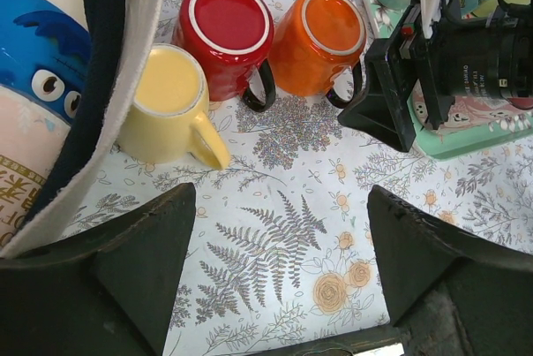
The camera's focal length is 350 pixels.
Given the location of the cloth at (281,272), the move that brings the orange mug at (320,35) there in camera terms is 3.8 centimetres left, 23.0 centimetres down and 2.1 centimetres forward.
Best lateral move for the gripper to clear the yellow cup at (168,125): right.
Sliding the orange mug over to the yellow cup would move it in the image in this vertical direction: down.
